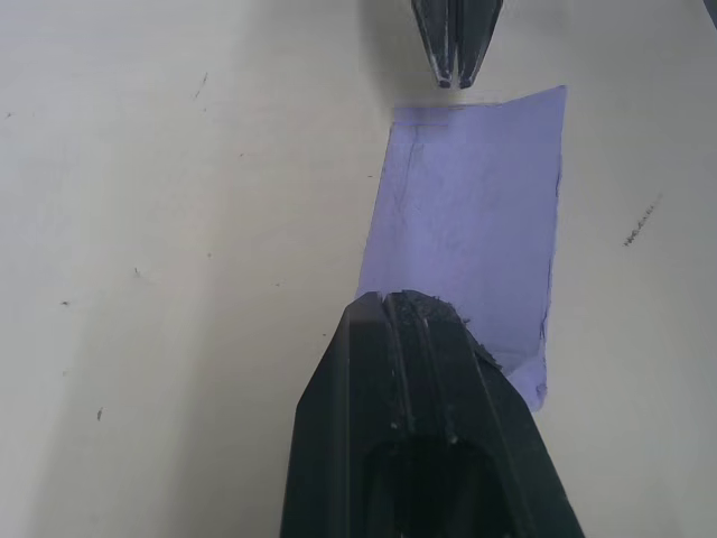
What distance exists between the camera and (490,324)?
0.094 metres

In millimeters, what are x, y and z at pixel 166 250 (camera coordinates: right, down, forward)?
(-49, -4, 112)

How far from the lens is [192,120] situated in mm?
132

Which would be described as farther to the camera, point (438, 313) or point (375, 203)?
point (375, 203)

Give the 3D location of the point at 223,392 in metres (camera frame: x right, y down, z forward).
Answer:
(-0.029, 0.027, 0.095)

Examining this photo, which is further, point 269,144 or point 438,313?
point 269,144

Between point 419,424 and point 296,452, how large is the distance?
0.058 feet

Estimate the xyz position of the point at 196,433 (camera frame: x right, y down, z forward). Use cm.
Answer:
(-3.4, 3.5, 9.2)

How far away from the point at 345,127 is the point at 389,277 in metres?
0.050

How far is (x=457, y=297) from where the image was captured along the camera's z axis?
9.9cm

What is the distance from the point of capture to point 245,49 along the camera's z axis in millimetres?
145

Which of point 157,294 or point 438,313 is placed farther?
point 157,294

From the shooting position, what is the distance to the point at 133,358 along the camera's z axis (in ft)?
0.328

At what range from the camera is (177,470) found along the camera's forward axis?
0.290 feet

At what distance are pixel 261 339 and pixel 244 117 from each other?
2.75 inches

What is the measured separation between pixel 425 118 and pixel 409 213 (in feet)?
0.105

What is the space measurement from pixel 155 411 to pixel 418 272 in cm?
6.6

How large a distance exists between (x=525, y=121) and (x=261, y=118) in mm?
76

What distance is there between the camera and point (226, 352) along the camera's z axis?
99mm

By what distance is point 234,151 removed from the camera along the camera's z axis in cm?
12.6

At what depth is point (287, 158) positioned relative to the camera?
124 mm
